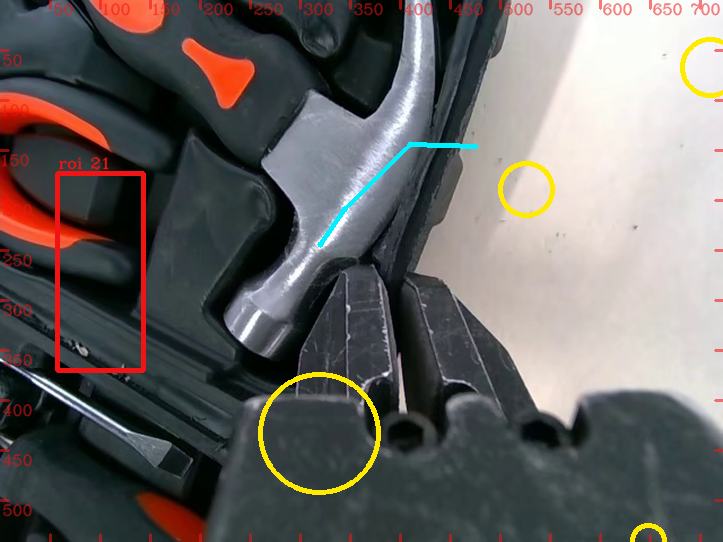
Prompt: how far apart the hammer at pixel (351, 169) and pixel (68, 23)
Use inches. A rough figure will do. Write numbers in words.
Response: four inches

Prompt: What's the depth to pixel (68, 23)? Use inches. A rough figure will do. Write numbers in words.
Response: five inches

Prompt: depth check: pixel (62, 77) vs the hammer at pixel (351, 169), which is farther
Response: pixel (62, 77)

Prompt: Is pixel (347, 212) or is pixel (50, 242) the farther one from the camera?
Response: pixel (50, 242)

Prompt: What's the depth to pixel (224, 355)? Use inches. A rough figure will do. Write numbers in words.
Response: five inches

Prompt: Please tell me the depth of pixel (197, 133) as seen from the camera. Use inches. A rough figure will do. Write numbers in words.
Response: five inches

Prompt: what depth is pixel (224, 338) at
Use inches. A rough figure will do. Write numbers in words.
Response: five inches

